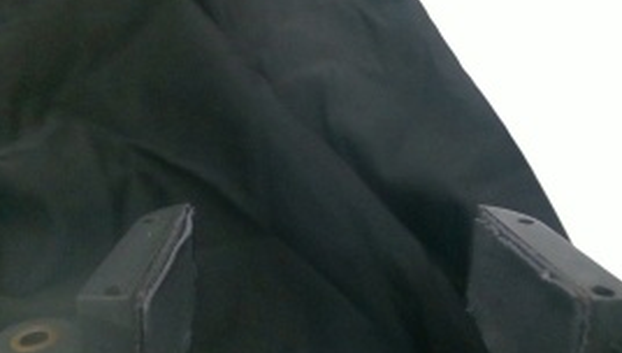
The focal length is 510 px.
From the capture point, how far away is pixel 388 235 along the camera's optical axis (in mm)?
159

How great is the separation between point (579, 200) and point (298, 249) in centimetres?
9.1

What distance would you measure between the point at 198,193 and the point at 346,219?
52 millimetres

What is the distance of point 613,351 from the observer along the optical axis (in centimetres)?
7.0

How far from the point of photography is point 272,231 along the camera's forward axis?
16.7 centimetres

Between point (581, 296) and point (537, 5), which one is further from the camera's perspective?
point (537, 5)

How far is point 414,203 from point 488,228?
0.233 ft

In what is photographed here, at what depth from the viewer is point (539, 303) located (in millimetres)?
80

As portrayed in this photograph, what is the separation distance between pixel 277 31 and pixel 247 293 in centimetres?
11.1

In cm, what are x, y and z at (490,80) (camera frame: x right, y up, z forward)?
(6.8, 3.6, 19.7)

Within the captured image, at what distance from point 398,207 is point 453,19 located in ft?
0.314

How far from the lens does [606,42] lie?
20.6 centimetres

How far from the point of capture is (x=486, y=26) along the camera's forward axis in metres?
0.214

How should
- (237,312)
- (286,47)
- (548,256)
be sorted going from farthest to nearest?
1. (286,47)
2. (237,312)
3. (548,256)

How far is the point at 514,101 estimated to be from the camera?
0.191 metres

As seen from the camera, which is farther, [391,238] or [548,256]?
[391,238]

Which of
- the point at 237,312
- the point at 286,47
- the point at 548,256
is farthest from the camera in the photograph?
the point at 286,47

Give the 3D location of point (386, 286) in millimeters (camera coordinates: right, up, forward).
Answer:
(22, -33, 148)

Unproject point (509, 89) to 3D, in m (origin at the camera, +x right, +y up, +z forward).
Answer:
(0.074, 0.032, 0.194)

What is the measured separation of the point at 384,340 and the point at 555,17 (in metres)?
0.156

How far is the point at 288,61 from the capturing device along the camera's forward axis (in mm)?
202

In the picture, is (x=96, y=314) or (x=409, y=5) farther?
(x=409, y=5)

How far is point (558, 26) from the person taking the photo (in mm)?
212
